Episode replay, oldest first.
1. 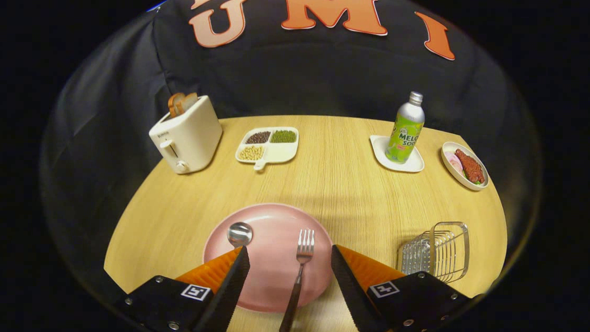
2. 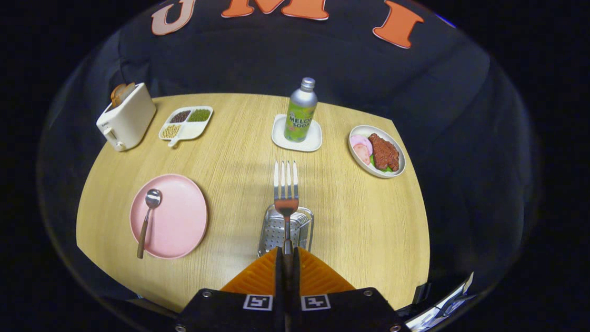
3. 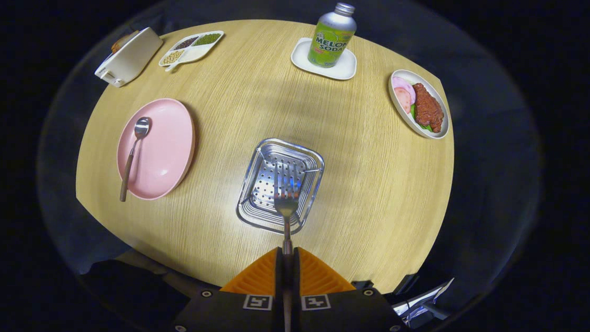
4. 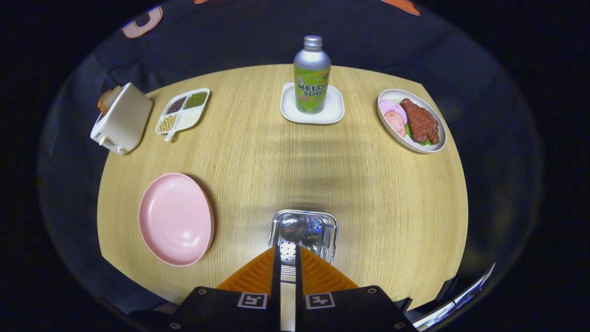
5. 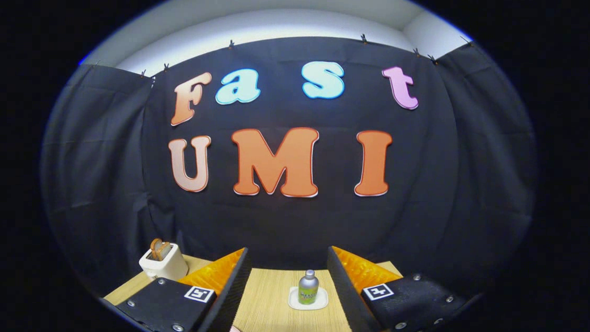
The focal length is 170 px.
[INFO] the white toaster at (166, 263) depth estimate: 0.361 m.
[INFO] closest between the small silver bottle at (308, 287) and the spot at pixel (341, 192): The small silver bottle at (308, 287).
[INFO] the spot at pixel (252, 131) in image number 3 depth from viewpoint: 0.273 m.
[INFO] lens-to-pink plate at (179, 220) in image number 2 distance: 0.281 m.
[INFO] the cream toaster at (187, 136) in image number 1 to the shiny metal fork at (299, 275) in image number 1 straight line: 0.384 m.
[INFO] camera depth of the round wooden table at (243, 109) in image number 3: 0.276 m.
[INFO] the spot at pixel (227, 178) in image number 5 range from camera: 0.718 m.
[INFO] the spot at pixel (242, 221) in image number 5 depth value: 0.729 m.
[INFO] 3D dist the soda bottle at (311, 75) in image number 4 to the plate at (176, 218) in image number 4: 0.382 m.
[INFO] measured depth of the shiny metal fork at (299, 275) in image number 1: 0.200 m.
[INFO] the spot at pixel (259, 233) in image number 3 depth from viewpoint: 0.258 m.
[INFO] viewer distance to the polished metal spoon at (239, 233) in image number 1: 0.250 m.
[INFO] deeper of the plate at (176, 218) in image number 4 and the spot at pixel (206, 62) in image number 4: The spot at pixel (206, 62) in image number 4.
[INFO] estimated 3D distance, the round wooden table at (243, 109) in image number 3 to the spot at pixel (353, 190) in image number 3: 0.246 m.
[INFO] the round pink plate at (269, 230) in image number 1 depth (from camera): 0.265 m.
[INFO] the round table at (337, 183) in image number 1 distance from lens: 0.342 m.
